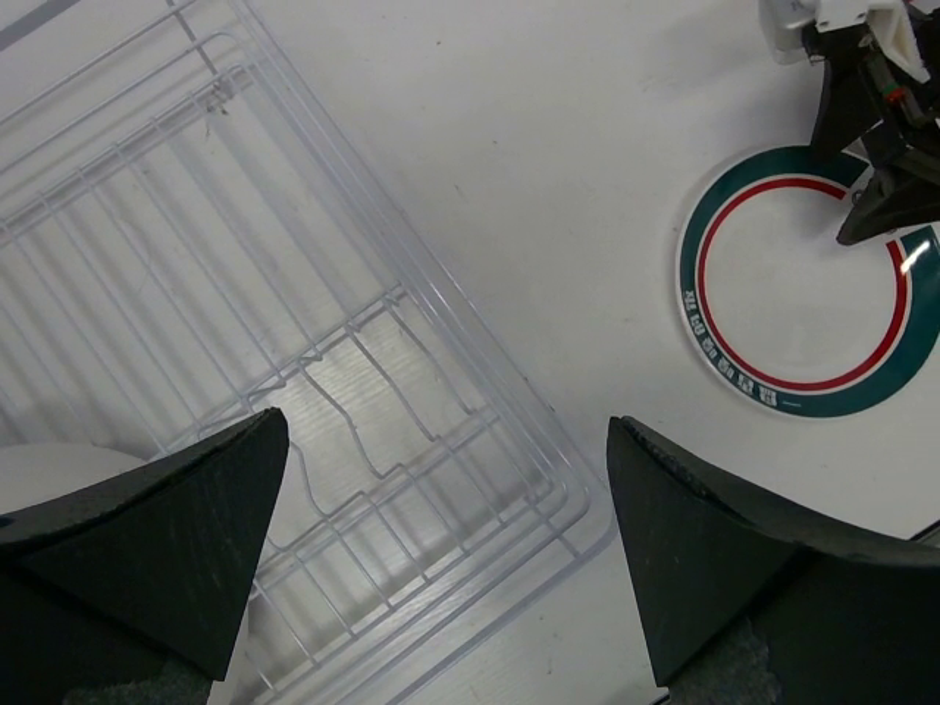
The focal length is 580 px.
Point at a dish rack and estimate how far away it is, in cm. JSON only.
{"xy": [210, 265], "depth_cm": 40.3}
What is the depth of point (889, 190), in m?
0.322
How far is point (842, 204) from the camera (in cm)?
42.8
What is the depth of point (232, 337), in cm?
40.0
